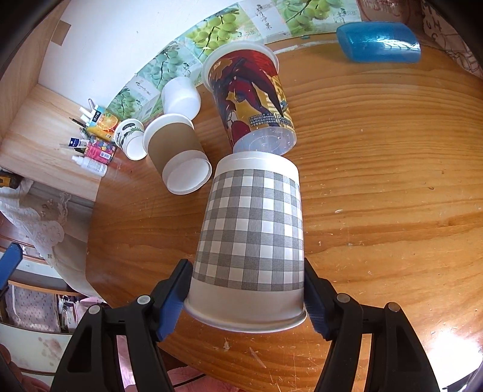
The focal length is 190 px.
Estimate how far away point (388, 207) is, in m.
0.112
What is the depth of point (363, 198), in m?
0.125
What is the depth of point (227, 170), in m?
0.094
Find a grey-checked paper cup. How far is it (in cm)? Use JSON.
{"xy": [247, 281], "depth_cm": 7.2}
